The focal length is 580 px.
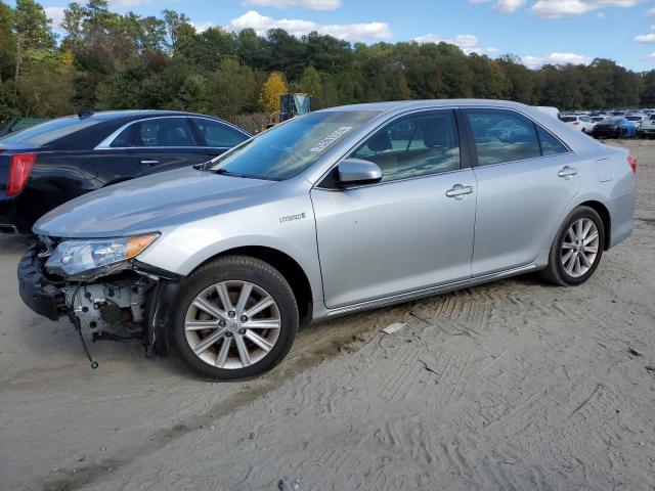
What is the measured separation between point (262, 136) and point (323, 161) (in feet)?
3.85

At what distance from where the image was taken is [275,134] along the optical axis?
4.58 meters

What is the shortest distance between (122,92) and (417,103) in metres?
36.9

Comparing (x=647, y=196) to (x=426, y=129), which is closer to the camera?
(x=426, y=129)

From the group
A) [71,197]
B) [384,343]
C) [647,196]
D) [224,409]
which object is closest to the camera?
[224,409]

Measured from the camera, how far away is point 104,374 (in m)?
3.58

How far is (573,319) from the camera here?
4.31 metres

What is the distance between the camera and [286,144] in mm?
4234

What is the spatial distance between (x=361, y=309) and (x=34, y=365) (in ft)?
6.95

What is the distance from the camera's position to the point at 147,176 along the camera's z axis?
4504 mm

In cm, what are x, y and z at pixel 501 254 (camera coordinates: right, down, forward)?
(131, 7, 438)

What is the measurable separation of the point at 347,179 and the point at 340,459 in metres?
1.65

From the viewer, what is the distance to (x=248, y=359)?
343 cm

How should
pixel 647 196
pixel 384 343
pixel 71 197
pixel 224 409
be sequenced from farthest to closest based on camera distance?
pixel 647 196 → pixel 71 197 → pixel 384 343 → pixel 224 409

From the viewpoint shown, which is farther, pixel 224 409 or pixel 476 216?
pixel 476 216

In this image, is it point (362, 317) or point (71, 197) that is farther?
point (71, 197)

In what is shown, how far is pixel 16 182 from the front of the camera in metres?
5.82

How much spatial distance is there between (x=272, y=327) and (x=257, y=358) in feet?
0.66

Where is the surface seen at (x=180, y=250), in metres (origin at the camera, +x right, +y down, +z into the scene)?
(-0.80, 0.02, 3.16)

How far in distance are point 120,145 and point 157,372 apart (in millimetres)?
3702

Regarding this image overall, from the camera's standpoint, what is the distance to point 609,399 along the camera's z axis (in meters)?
3.18

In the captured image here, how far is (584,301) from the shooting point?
4.70 m

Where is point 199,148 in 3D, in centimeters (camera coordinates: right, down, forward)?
(-158, -119, 717)
